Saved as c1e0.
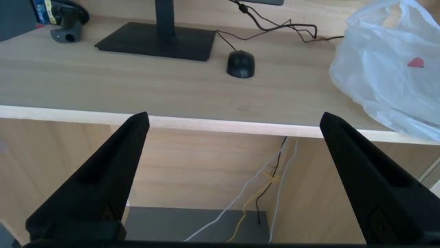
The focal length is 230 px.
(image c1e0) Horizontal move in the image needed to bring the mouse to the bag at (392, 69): right.
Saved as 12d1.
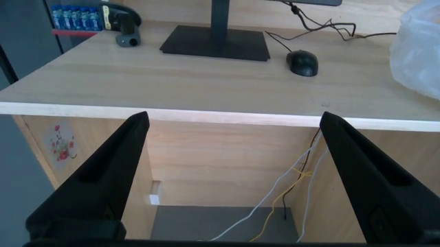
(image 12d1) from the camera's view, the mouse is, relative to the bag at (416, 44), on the left.
